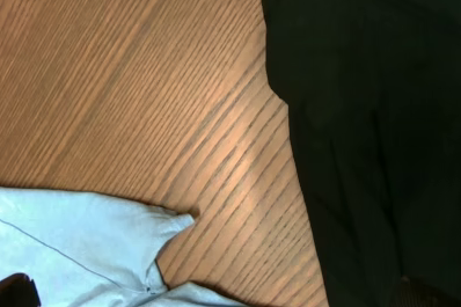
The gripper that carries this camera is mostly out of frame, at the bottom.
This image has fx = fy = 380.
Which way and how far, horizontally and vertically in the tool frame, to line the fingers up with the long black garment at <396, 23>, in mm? right by 121, then up by 49
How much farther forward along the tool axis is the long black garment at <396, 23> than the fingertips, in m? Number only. 0.190
